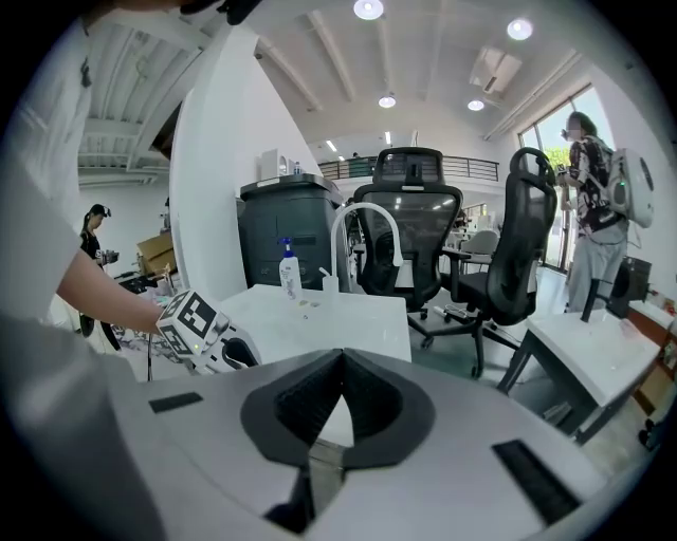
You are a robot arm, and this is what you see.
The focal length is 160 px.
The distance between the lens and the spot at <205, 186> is 561 mm.
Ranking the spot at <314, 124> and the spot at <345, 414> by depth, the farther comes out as the spot at <314, 124>.
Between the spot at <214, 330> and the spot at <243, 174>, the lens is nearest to the spot at <214, 330>.
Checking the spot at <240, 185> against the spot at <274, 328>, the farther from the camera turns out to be the spot at <240, 185>.
